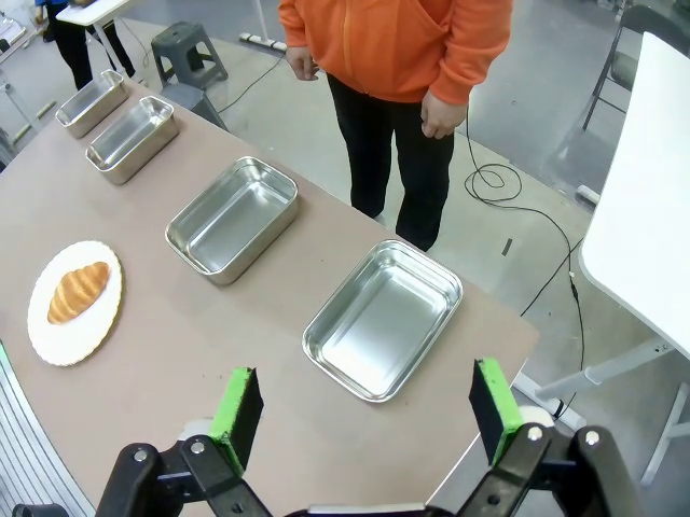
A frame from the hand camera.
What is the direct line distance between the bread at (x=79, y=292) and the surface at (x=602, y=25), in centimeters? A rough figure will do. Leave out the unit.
371
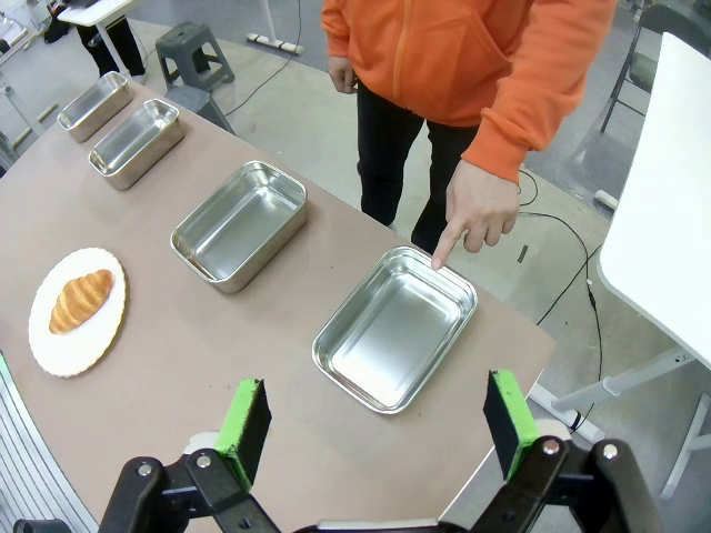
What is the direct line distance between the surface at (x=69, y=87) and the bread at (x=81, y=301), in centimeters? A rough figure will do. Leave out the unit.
294
